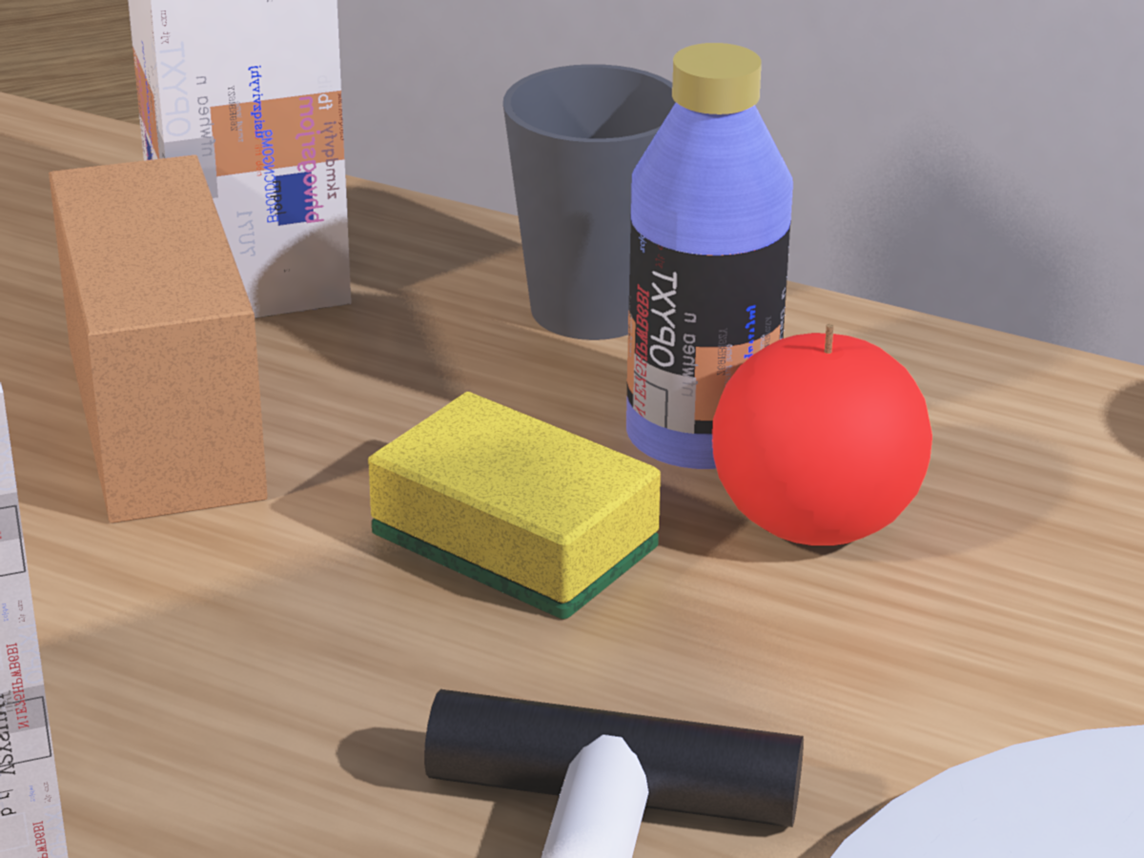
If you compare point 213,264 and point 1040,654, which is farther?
point 213,264

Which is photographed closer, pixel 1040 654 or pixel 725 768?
pixel 725 768

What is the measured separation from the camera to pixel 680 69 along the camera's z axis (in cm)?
81.4

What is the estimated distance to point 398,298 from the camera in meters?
0.980

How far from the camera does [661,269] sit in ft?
2.753

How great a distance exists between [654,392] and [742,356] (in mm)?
36

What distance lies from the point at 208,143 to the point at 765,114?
1.528 ft

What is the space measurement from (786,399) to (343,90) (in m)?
0.695

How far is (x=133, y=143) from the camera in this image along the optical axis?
1.100 meters

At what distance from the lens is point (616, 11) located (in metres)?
1.323

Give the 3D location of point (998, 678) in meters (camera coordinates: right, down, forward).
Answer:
(0.137, 0.080, 0.774)

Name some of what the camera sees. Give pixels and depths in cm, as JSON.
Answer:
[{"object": "cup", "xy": [581, 188], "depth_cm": 90.9}, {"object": "box", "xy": [159, 337], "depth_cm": 81.0}]

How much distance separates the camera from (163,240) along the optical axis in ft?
2.814

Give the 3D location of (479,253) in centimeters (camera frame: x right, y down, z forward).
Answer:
(-3.9, -7.4, 101.4)

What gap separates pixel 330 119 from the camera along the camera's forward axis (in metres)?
0.930

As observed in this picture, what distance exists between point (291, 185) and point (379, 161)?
0.513 m

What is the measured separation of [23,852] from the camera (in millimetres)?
603

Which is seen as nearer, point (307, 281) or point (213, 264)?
point (213, 264)
